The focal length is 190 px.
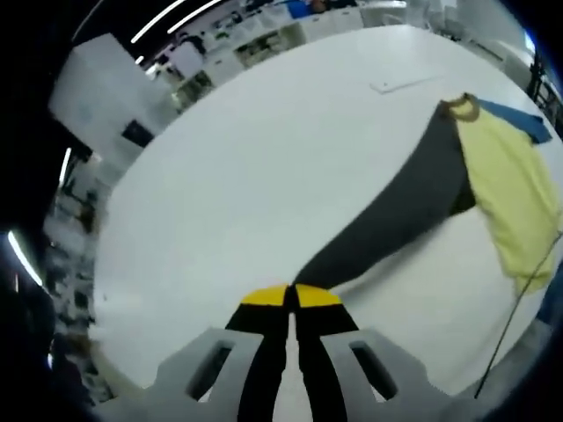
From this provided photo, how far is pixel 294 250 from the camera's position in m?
0.256

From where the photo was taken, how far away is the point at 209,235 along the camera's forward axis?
1.079 feet

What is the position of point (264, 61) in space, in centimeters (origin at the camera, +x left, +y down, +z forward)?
(11.4, -66.4, 66.7)

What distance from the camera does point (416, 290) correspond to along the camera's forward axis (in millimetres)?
171

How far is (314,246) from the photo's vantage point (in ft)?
0.813

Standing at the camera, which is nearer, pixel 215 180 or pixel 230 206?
pixel 230 206

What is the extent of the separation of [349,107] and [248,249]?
0.338 metres

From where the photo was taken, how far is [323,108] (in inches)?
14.38

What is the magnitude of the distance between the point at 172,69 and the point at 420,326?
104.13 inches

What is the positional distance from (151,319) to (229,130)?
0.543m

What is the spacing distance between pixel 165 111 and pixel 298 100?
244.7cm

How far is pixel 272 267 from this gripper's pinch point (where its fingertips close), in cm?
14.0

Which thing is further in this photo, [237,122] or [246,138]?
[237,122]

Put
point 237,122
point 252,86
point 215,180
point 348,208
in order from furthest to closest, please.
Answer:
point 252,86 → point 237,122 → point 215,180 → point 348,208

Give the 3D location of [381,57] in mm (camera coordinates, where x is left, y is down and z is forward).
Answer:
(-293, -473, 398)

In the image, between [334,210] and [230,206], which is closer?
[334,210]

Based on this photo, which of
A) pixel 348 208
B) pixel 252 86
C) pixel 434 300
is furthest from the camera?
pixel 252 86

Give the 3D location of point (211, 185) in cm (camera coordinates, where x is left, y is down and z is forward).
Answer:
(17.2, -4.5, 38.8)

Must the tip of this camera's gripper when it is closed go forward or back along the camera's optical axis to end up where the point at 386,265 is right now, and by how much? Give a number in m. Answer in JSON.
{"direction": "forward", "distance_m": 0.077}

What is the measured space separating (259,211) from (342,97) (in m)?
0.312

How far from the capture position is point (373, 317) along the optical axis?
0.179 m

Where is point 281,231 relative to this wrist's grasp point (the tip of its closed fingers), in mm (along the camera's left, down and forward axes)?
(8, -13, 152)

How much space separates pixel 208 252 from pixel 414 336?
350 millimetres

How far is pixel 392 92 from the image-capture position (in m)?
0.316

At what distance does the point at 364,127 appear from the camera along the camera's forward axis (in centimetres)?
30.3

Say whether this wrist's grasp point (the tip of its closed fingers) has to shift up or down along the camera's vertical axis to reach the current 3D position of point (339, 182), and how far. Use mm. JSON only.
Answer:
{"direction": "up", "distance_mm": 87}

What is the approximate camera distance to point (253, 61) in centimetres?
285.7
